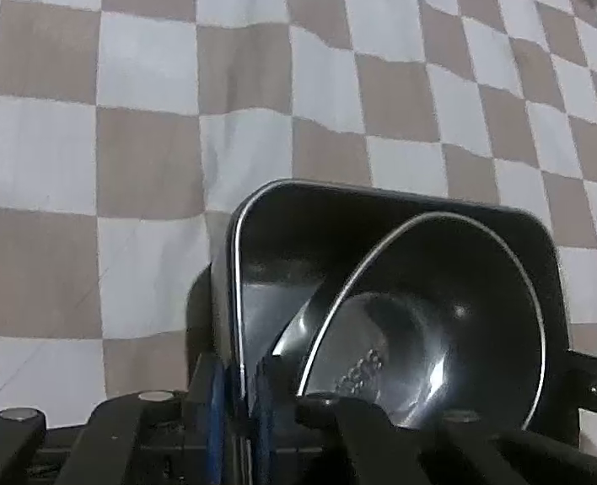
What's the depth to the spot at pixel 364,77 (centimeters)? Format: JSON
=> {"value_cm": 25.9}
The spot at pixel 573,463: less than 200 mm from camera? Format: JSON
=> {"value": true}
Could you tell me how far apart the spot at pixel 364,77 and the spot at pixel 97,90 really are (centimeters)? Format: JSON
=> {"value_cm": 11.3}
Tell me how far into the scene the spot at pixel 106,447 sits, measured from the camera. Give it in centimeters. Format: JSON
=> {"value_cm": 8.3}
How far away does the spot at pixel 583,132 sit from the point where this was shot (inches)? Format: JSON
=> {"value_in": 13.2}
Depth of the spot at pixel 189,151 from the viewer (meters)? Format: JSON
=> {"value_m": 0.214}
